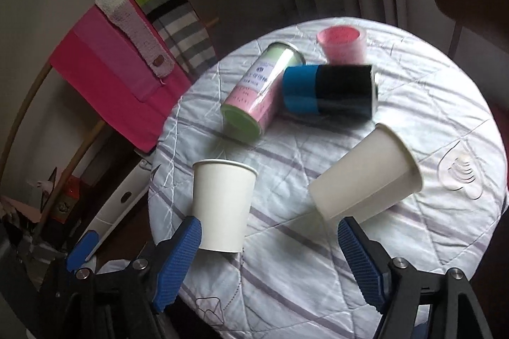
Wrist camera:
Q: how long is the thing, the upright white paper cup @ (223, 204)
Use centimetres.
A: 8.9
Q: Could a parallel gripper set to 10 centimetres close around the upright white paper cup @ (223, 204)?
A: yes
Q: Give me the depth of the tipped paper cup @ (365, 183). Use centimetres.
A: 15.7
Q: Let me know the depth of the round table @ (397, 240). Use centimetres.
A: 17.2
